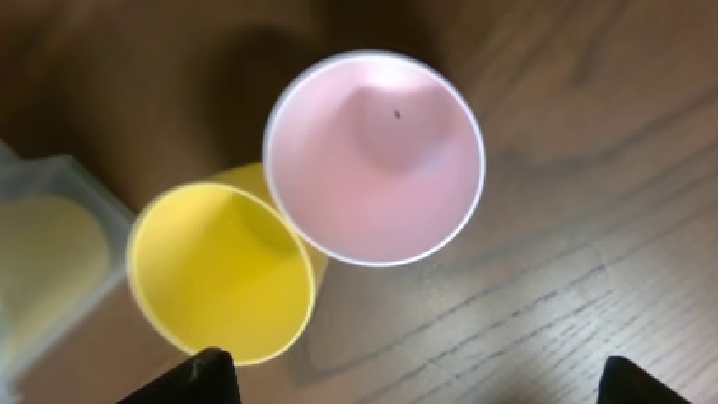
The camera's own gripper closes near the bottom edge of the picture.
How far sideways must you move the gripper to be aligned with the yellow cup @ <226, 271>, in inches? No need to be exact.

3in to the left.

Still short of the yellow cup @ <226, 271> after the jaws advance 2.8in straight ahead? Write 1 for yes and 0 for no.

1

